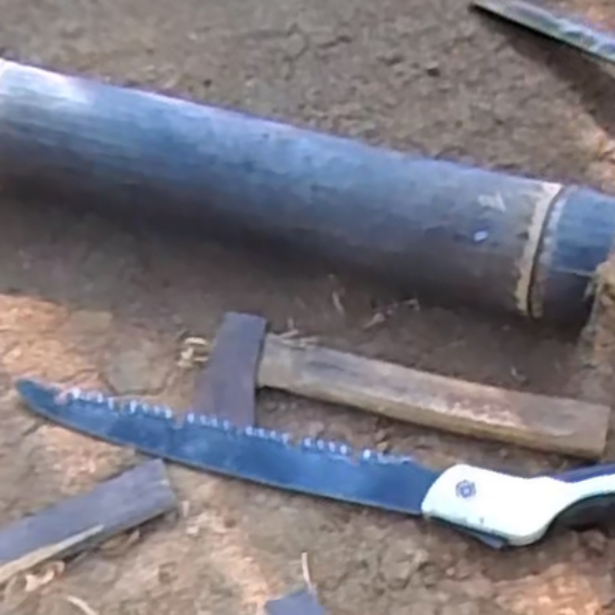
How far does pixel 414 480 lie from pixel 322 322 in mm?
136

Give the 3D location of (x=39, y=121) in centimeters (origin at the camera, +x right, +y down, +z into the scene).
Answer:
(-18.0, -12.6, 72.0)

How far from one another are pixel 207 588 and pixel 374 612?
0.347ft

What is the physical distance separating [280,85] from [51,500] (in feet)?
1.243

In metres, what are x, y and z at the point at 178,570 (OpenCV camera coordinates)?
(-0.080, 0.167, 0.647)

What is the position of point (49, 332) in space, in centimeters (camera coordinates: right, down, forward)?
(-17.8, 1.8, 73.5)

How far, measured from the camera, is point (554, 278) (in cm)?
64.8

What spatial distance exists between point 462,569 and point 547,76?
1.377 ft

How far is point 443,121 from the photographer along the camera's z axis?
2.674 feet

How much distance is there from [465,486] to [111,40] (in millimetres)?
489

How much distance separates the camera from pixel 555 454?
662 millimetres

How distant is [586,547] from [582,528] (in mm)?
13

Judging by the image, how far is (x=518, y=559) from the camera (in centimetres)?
63.7

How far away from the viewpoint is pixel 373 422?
68.7 cm

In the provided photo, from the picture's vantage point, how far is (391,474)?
66.2cm

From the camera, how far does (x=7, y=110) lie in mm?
720

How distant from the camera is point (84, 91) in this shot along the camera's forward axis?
73.2 cm

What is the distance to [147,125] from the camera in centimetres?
70.5
